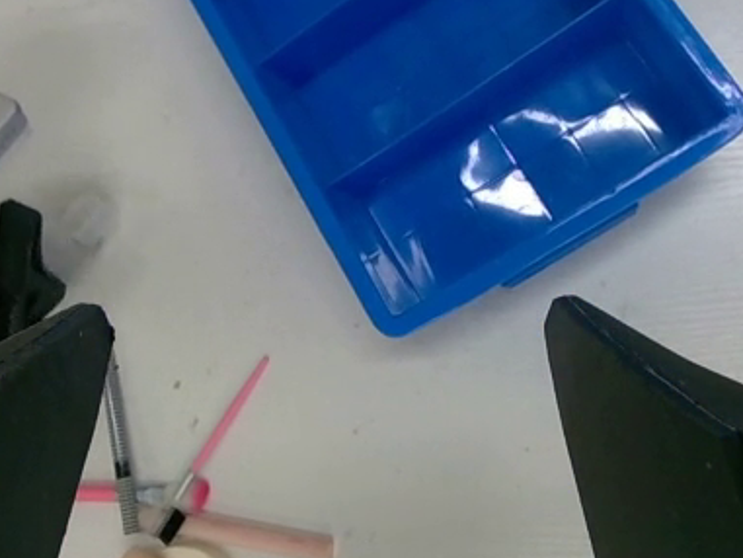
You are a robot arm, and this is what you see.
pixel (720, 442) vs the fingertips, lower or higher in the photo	lower
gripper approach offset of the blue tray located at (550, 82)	25.2 centimeters
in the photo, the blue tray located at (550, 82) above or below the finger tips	above
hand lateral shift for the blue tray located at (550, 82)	11.7 centimeters to the right
